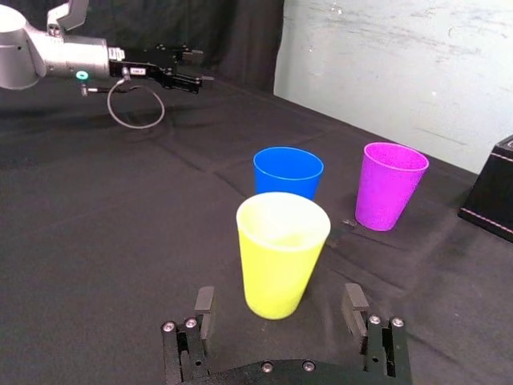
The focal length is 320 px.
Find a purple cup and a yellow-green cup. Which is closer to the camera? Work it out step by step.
Purple cup: at (394, 168), depth ≈ 29.4 cm
Yellow-green cup: at (284, 228), depth ≈ 24.6 cm
Comparison: 24.6 < 29.4
Closer to the camera: yellow-green cup
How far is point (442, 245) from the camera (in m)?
0.334
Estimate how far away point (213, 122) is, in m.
0.581
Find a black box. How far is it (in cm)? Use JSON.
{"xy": [486, 208], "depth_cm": 35.4}
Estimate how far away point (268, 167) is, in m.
0.317
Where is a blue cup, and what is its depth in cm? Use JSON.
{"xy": [284, 168], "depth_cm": 32.4}
